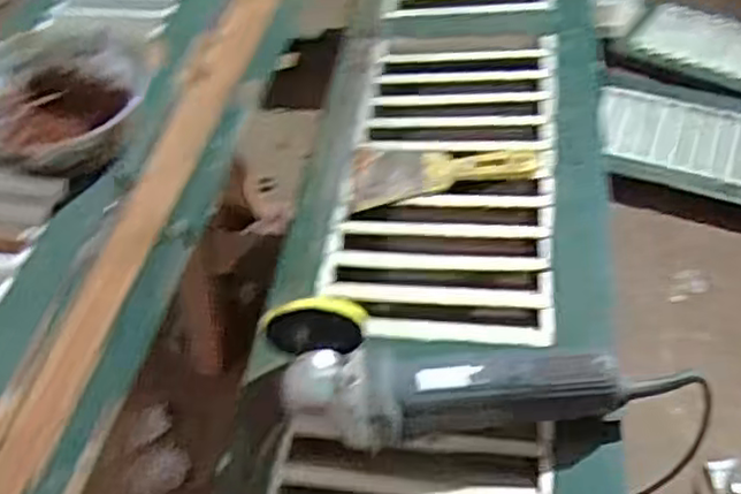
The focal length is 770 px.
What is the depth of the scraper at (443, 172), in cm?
84.2
